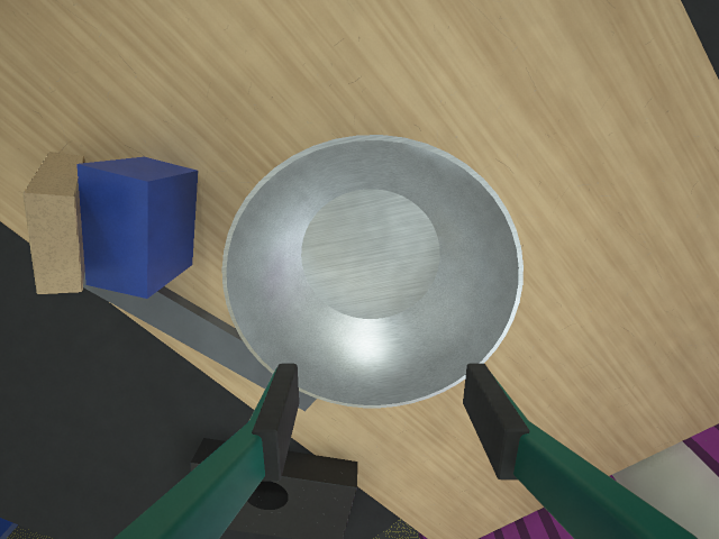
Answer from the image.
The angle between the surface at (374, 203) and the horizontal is 0 deg.
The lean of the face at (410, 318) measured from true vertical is 47 deg.
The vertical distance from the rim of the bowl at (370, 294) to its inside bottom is 5 centimeters.
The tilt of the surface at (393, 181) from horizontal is 45 deg.
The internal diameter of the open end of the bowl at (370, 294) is 15 centimeters.
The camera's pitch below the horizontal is 67 deg.
